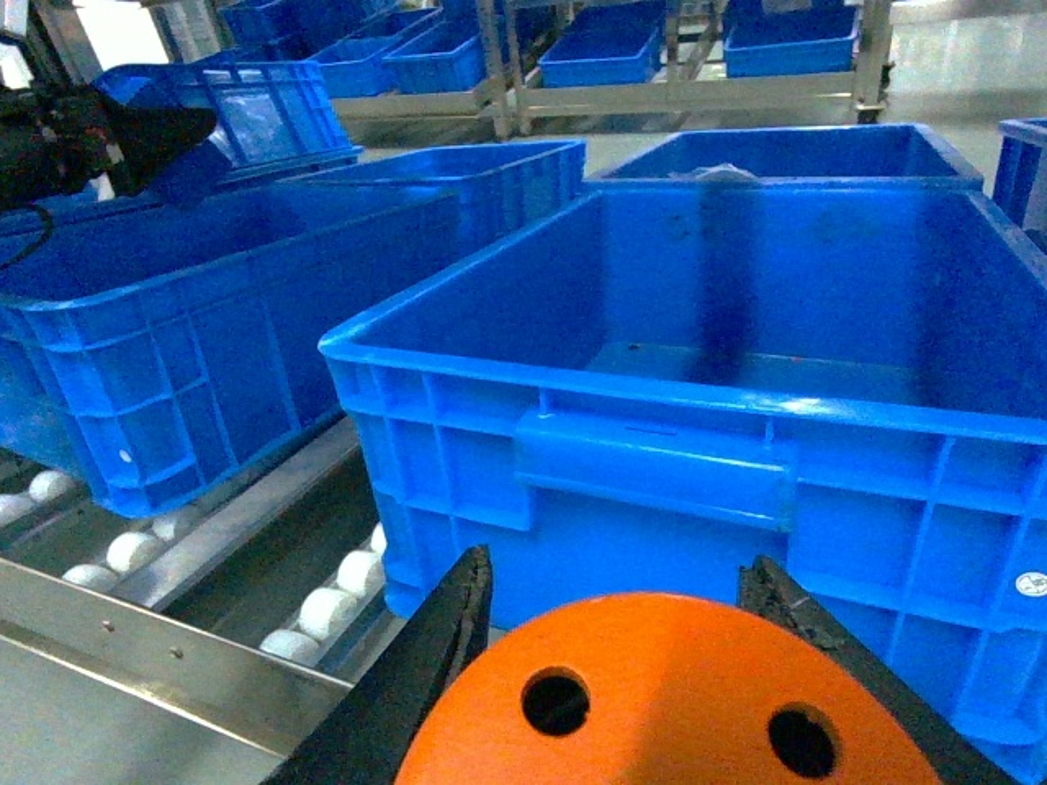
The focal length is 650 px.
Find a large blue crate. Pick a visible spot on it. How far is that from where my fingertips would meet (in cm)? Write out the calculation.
Where the fingertips would meet: at (591, 552), depth ≈ 10.1 cm
Large blue crate: at (844, 156), depth ≈ 94.9 cm
Ahead = object depth − fingertip depth = 94.9 − 10.1 = 84.8 cm
Right of the fingertips ≈ 44.8 cm
Down from the fingertips ≈ -38.9 cm
Total distance = √(ahead² + right² + down²) = √(84.8² + 44.8² + (-38.9)²) = 103.5 cm
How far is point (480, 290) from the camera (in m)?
0.438
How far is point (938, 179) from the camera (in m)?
0.556
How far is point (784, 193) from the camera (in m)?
0.581
